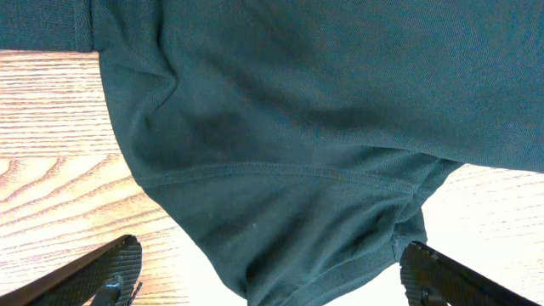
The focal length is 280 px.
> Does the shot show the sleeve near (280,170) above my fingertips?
yes
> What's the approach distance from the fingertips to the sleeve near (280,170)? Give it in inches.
3.6 inches
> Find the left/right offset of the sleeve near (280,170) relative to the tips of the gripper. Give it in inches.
0.2 inches right
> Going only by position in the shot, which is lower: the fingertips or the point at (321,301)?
the point at (321,301)
